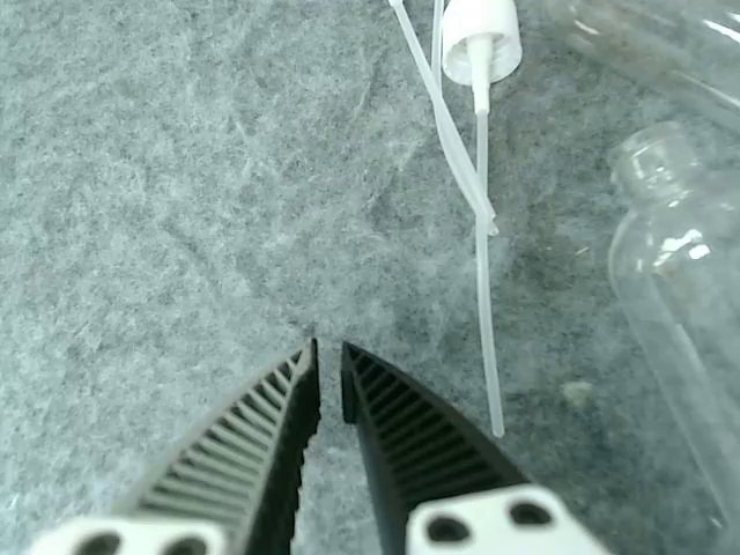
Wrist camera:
Depth of the grey mat @ [175, 174] from the viewer?
=> 166 millimetres
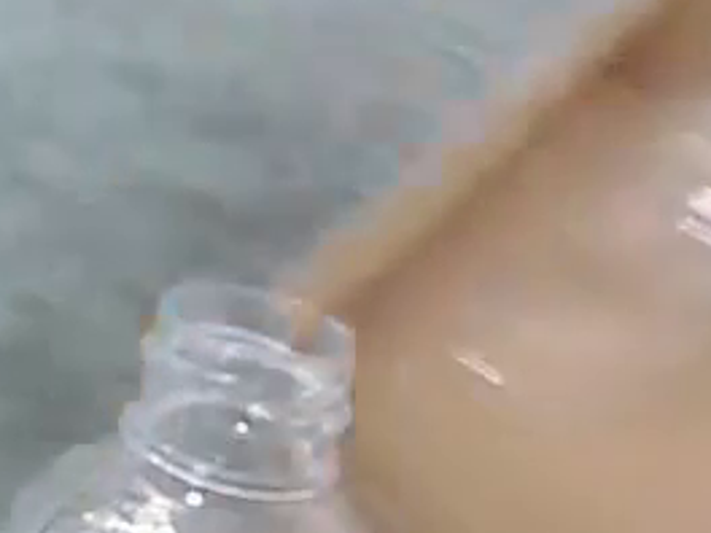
Depth of the spot at pixel [443, 423] from the viewer?
=> 298 millimetres
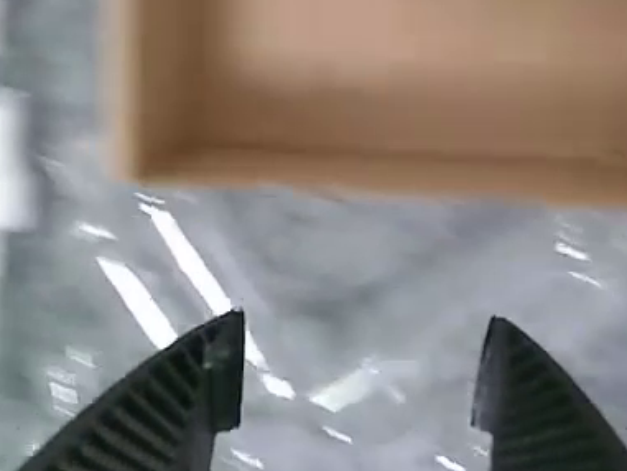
Depth of the cardboard box @ [441, 173] from the viewer?
=> 214 millimetres
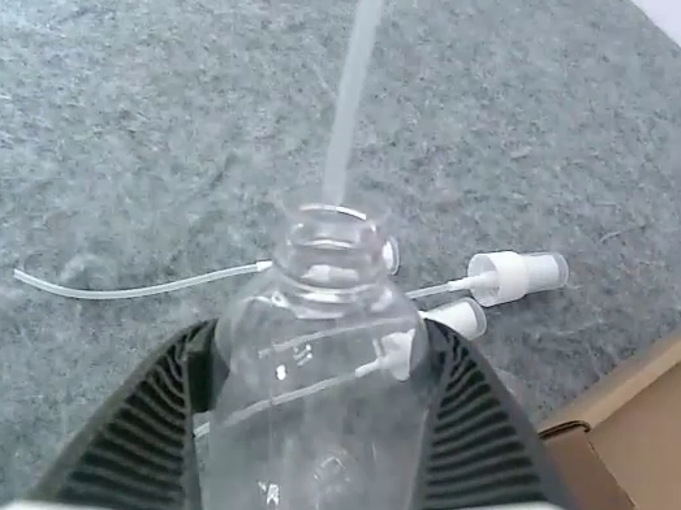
Depth of the open-necked bottle @ [315, 422] from the viewer?
=> 125 millimetres
